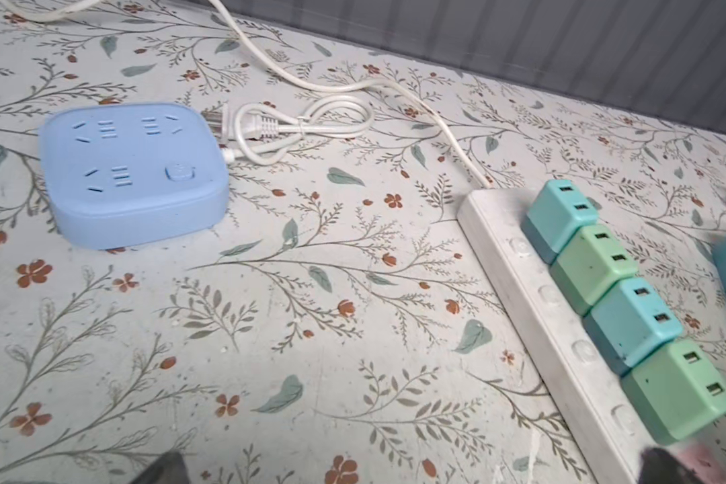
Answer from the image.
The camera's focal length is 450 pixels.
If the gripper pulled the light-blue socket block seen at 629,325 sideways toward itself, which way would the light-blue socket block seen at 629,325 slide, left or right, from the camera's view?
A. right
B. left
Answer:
B
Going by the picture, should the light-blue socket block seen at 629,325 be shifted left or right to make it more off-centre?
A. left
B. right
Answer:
B
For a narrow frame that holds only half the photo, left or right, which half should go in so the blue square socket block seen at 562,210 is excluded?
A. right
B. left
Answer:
B
